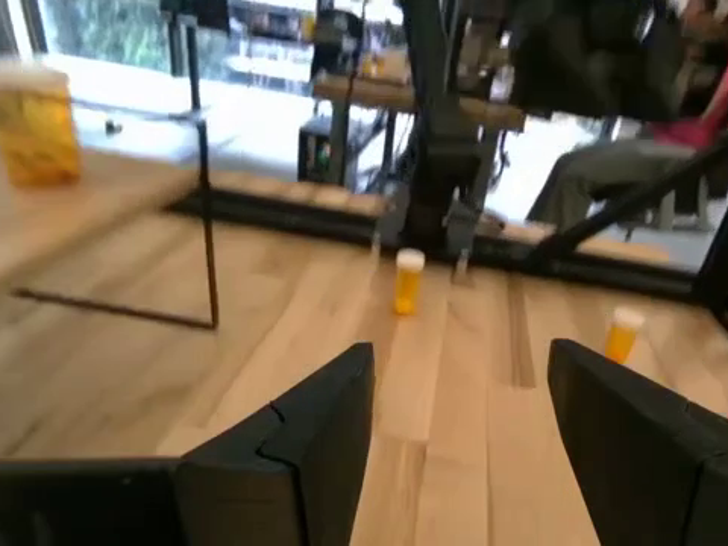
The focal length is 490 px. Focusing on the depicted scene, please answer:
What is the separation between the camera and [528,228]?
28.52 inches

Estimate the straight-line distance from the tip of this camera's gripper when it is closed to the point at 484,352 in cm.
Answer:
36.2

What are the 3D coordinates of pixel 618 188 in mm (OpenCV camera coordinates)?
(1081, -359, 1984)

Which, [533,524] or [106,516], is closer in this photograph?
[106,516]

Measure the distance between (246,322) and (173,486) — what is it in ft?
1.45

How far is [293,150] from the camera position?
352.7 cm

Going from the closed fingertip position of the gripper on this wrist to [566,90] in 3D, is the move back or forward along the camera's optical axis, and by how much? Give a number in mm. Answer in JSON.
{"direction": "forward", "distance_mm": 175}

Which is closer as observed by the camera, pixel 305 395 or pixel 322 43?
pixel 305 395

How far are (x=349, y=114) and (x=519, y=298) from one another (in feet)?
4.98

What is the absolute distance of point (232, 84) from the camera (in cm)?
413.4

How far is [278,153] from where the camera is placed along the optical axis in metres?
3.46

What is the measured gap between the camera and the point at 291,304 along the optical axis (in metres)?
0.50

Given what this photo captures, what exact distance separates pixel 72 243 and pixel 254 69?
4.16 m

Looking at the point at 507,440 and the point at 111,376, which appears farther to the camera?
the point at 111,376

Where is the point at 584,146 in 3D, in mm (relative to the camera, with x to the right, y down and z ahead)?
(1005, -578, 2143)

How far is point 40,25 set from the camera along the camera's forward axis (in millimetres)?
4396

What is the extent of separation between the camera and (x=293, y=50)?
3.87 metres

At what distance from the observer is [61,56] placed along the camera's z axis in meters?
4.49

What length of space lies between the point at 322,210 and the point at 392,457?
1.310 ft

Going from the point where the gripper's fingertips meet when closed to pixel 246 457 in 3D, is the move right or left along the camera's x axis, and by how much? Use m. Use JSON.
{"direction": "left", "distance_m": 0.036}

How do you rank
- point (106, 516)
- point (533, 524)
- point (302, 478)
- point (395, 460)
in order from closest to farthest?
point (106, 516) < point (302, 478) < point (533, 524) < point (395, 460)

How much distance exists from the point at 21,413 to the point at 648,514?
0.40 meters

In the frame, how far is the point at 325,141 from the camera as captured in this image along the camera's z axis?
8.280 ft

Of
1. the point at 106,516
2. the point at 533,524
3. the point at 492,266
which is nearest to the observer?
the point at 106,516

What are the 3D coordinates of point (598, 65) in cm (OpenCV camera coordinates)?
(14.9, -13.2, 29.7)

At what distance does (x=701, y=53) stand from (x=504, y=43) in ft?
0.43

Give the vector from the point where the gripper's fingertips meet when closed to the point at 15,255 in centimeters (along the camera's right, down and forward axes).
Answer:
(-18.4, -2.8, 14.0)
